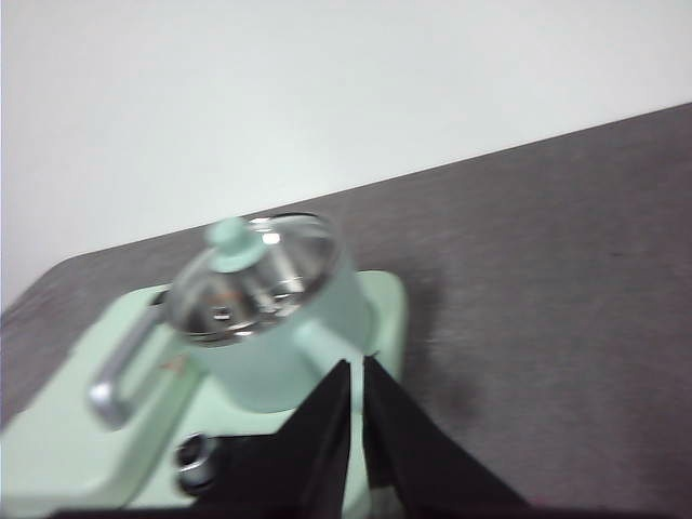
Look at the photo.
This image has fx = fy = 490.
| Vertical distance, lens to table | 330mm. |
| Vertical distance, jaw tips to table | 242mm. |
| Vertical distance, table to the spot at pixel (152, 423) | 78mm. |
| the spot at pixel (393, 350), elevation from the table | 48mm. |
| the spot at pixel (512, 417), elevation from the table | 0mm. |
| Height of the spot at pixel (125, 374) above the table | 110mm. |
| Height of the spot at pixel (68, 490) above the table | 82mm. |
